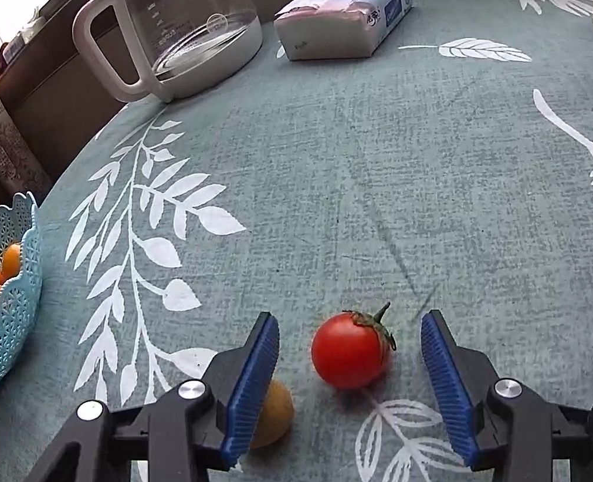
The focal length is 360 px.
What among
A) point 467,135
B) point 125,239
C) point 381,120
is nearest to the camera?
point 467,135

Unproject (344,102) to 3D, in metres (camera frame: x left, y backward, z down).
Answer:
(-0.031, -0.232, -0.094)

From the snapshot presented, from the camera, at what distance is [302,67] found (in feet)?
0.97

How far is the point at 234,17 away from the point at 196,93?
0.09 m

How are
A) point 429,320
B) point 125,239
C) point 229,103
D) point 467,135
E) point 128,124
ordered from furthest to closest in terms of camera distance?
1. point 128,124
2. point 229,103
3. point 125,239
4. point 467,135
5. point 429,320

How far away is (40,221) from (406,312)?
39.1cm

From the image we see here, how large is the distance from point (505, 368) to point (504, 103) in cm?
15.6

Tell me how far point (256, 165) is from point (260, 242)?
0.207ft

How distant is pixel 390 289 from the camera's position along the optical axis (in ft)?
0.47

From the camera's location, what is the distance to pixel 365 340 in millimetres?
115

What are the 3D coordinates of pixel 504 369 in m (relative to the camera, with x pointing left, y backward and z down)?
(-0.071, -0.106, 0.046)

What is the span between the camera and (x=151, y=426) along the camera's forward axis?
6.9 centimetres

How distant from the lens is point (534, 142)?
154mm

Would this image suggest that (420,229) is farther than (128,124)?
No

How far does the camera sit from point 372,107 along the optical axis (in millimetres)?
217

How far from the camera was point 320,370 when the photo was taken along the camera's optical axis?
12.1 centimetres

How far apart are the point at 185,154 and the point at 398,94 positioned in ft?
0.55

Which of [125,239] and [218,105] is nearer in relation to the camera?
[125,239]

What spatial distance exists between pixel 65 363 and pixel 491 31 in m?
0.41

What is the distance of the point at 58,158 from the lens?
0.86m

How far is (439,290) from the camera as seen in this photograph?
0.14 m

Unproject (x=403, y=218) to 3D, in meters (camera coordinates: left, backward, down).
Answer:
(-0.050, -0.162, -0.011)

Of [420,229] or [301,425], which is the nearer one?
[301,425]
